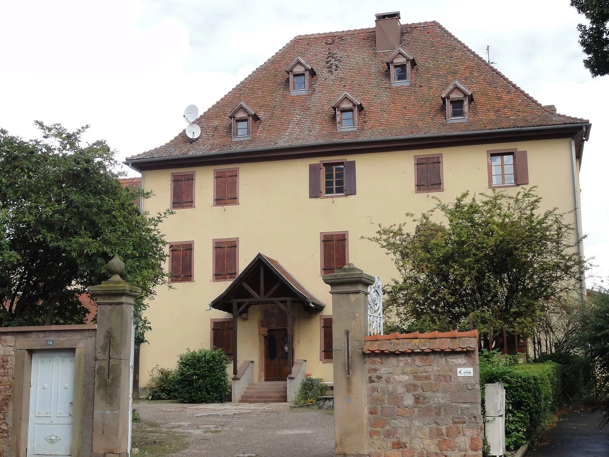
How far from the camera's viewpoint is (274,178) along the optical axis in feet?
82.5

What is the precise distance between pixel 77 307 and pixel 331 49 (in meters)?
17.8

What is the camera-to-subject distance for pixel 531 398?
10570 mm

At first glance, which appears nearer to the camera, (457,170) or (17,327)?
(17,327)

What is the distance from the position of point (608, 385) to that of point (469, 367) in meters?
2.27

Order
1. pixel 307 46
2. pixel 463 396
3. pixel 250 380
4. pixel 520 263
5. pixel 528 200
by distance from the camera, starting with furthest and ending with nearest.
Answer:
pixel 307 46
pixel 250 380
pixel 528 200
pixel 520 263
pixel 463 396

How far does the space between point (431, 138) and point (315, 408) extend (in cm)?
962

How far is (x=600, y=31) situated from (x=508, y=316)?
6.34 metres

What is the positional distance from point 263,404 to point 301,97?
11707 millimetres

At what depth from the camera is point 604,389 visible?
1033 cm

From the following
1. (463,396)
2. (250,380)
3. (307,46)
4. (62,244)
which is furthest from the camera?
(307,46)

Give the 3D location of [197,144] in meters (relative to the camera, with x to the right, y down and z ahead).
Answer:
(-3.78, -2.98, 26.24)

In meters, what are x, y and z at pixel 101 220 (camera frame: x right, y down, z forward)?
(-3.57, -0.14, 13.02)

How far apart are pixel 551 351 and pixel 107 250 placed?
1264cm

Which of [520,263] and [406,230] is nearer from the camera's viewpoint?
[520,263]

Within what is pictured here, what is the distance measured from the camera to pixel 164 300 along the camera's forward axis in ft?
82.7

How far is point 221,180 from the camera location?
1004 inches

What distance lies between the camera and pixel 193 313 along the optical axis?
2485cm

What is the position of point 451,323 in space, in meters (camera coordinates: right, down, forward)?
(3.26, 2.12, 16.51)

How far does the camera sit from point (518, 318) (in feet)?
53.6

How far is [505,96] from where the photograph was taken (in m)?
24.8

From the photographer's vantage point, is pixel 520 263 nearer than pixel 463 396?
No

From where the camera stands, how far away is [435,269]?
16.6 meters
